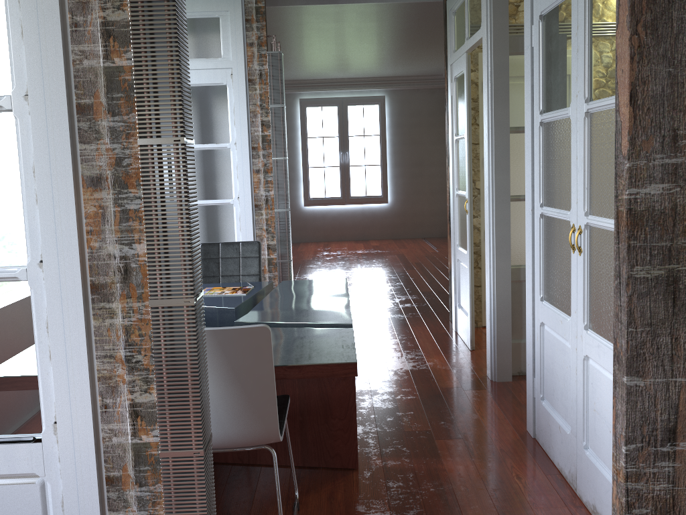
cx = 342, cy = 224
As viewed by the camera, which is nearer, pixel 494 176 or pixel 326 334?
pixel 326 334

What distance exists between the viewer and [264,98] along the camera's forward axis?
453cm

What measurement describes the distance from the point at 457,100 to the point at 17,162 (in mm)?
3651

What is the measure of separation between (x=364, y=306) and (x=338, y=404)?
3240 millimetres

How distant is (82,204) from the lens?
1.50m

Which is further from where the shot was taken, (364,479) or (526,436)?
(526,436)

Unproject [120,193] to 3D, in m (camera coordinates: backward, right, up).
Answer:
(-1.48, -0.55, 0.08)

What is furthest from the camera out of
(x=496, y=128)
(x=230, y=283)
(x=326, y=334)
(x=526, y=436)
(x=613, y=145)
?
(x=230, y=283)

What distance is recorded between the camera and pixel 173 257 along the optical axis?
149 centimetres

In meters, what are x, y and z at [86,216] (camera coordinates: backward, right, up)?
(-1.48, -0.64, 0.02)

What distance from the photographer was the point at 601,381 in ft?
7.35

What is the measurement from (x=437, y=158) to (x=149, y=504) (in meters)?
10.0

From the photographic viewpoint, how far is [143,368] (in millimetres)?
1521

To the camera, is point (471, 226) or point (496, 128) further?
point (471, 226)

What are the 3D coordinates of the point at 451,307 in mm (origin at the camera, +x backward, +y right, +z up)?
(-5195, 953, -728)

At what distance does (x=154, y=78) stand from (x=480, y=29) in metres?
2.84

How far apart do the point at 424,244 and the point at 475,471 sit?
25.3ft

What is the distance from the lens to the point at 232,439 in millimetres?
2004

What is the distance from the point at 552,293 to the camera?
8.96ft

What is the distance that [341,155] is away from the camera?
1092cm

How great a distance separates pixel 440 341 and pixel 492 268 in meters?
1.17

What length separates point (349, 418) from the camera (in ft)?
8.99

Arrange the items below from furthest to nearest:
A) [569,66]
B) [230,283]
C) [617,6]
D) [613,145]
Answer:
1. [230,283]
2. [569,66]
3. [613,145]
4. [617,6]
